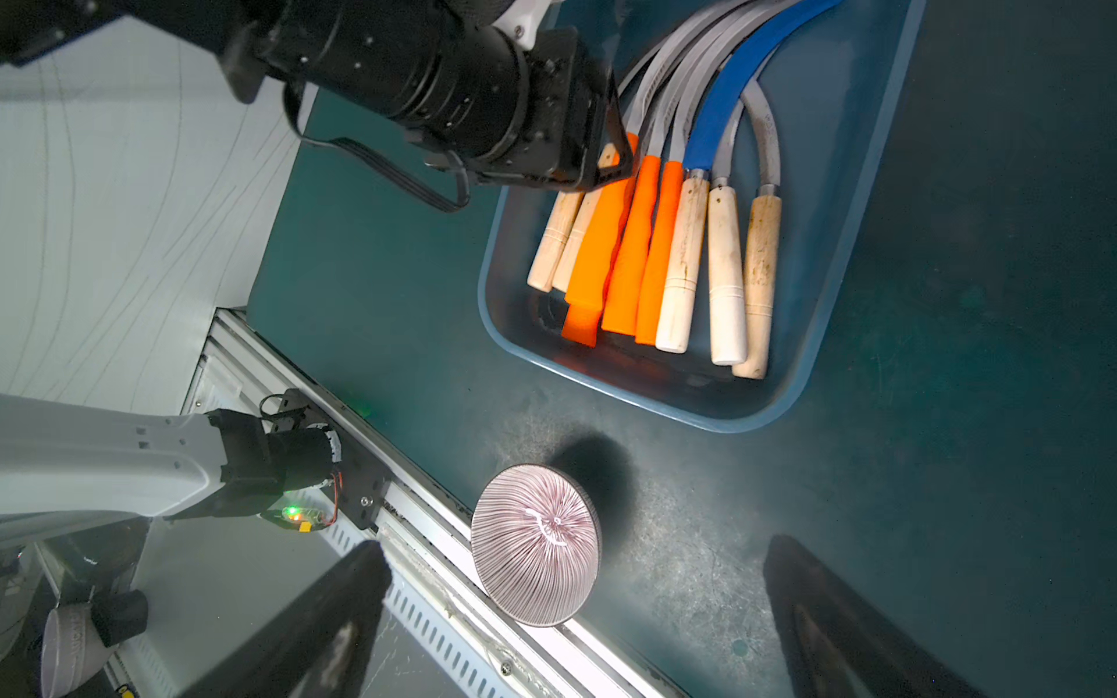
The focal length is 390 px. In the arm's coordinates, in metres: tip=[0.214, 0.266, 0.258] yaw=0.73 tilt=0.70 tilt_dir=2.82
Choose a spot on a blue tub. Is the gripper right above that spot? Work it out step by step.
Blue tub: at (832, 81)
Where the gripper would land: (684, 450)
Gap right in the picture: about 0.119 m
Gap up in the picture: about 0.267 m
Picture right, in the arm's axes = (cos(yaw), sin(yaw)) = (cos(0.73), sin(0.73)) = (0.745, 0.667)
Picture up, in the arm's axes = (-sin(yaw), cos(yaw)) = (-0.667, 0.745)
Move = gap right * picture right + gap up * picture up = 0.119 * (0.745, 0.667) + 0.267 * (-0.667, 0.745) = (-0.089, 0.278) m
Goal = tip + move = (0.214, 0.266) + (-0.089, 0.278) = (0.125, 0.544) m
Distance to move = sqrt((-0.089)^2 + 0.278^2) = 0.292 m
Lined up (within 0.02 m)? 0.292 >= 0.02, so no
